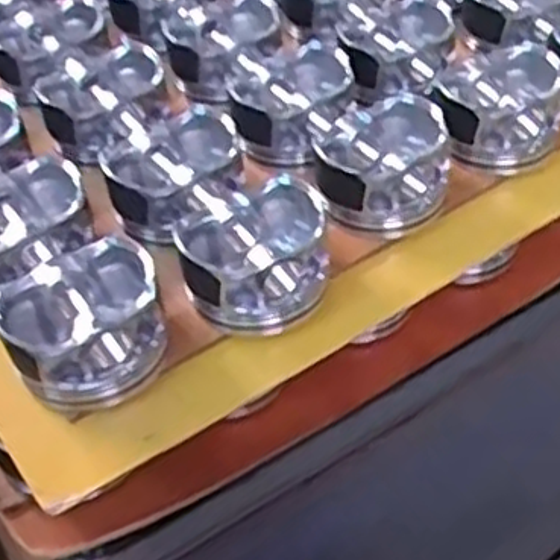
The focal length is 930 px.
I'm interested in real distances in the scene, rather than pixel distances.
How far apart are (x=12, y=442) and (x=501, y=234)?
300 mm

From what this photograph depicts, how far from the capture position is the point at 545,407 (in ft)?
2.176

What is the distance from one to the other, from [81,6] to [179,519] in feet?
1.215

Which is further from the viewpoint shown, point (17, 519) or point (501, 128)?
point (501, 128)

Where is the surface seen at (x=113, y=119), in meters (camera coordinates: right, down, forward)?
(-0.106, -0.103, 0.607)

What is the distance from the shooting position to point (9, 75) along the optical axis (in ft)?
2.094

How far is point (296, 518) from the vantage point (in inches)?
21.09

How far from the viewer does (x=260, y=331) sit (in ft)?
1.691

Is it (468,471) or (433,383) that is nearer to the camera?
(433,383)

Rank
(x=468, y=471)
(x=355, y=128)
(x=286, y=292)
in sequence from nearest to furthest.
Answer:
1. (x=286, y=292)
2. (x=355, y=128)
3. (x=468, y=471)

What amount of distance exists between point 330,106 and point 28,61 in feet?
0.679

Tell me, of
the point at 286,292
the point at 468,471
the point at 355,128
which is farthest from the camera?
the point at 468,471

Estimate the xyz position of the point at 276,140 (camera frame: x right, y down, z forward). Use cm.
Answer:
(-0.2, -8.7, 58.4)

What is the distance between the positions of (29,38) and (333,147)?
0.258 meters

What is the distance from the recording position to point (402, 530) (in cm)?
65.4

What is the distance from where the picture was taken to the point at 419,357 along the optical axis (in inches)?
23.04

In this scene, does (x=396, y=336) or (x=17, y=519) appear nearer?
(x=17, y=519)

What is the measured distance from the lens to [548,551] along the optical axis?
0.901 m

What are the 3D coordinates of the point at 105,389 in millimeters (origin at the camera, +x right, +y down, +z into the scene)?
(-88, 55, 480)

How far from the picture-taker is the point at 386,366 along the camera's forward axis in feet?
1.900

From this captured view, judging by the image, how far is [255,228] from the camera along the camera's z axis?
53.2 centimetres

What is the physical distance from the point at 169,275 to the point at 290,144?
0.412 feet

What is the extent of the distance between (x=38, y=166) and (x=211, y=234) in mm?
116
